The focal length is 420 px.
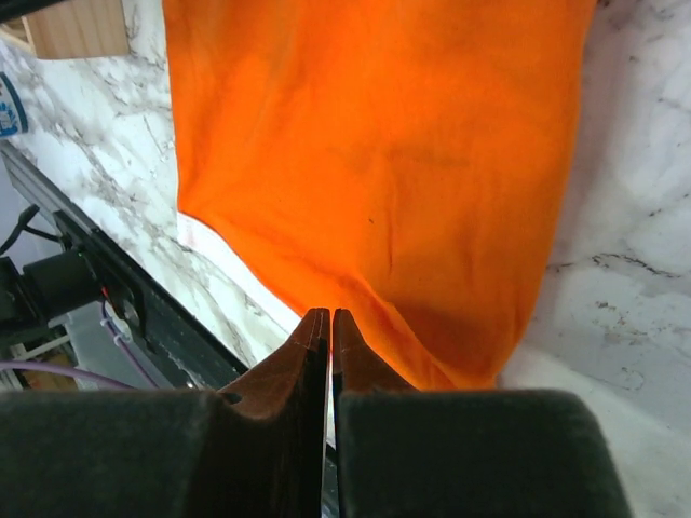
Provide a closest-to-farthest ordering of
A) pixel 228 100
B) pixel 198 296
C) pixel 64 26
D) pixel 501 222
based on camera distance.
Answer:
1. pixel 501 222
2. pixel 228 100
3. pixel 64 26
4. pixel 198 296

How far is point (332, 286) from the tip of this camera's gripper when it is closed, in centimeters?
4.0

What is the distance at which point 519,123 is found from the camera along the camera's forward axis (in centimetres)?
11.1

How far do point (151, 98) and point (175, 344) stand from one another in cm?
24.1

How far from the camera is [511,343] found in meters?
0.140

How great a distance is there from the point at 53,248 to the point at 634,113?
0.708 m

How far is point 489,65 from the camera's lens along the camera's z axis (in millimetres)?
109

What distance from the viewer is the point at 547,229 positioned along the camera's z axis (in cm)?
11.9

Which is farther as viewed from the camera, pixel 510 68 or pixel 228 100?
pixel 228 100

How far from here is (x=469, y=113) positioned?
11.8 cm

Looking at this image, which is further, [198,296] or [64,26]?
[198,296]

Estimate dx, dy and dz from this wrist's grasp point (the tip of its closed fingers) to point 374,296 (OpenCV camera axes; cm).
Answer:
(1.6, -0.6, 2.0)

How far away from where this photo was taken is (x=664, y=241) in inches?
4.19

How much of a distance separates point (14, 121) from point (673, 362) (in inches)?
23.03

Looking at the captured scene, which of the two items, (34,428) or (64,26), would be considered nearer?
(34,428)

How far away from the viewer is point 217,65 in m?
0.185

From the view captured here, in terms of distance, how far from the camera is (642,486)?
13.6cm

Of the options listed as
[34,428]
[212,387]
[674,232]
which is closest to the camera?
[34,428]

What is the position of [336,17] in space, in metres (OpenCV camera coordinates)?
(-0.004, -0.080, 0.137)

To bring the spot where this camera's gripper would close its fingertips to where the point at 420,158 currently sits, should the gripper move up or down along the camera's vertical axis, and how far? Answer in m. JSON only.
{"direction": "up", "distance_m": 0.052}

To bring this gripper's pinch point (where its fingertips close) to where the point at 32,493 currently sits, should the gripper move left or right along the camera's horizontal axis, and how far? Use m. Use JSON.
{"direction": "left", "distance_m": 0.016}

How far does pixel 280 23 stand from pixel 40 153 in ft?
1.483

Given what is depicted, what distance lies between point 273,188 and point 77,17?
0.490 feet

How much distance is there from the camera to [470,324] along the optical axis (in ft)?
0.473

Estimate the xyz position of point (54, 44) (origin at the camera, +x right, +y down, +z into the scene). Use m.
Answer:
(-0.155, -0.114, 0.220)

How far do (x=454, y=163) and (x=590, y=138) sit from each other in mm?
36

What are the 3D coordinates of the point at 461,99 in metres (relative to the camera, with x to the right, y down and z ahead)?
(0.031, -0.045, 0.117)
